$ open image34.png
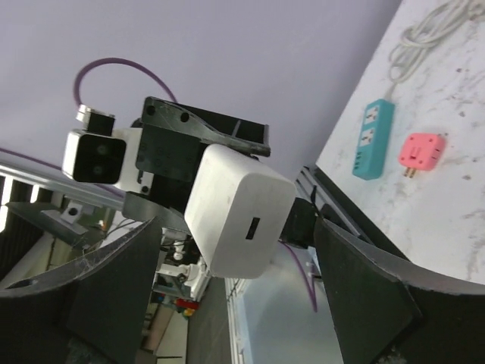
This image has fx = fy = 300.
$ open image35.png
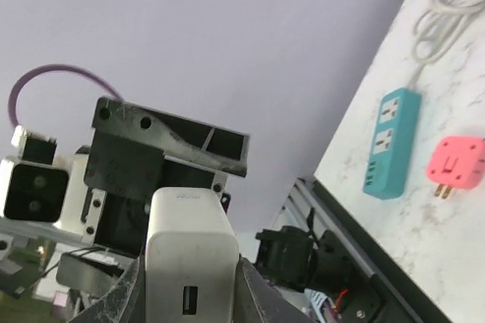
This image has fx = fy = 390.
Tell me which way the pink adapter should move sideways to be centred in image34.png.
Left.
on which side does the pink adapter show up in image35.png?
Right.
